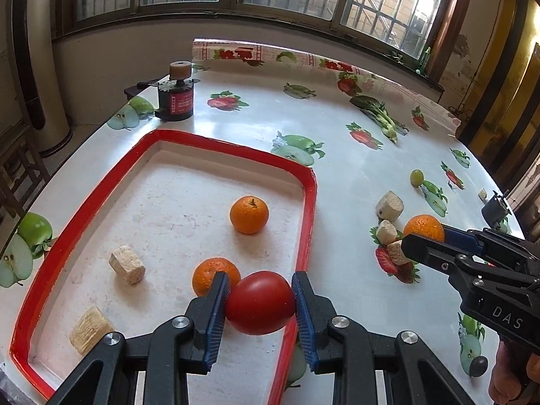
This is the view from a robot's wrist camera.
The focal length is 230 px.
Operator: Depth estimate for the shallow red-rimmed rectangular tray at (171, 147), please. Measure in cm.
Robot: 27.3 cm
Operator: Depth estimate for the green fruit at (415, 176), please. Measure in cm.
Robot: 32.1 cm
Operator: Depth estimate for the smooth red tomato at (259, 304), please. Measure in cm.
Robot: 9.7 cm
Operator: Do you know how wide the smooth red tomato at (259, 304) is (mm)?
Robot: 32 mm
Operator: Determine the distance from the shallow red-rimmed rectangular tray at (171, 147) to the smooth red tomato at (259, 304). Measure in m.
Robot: 0.244 m
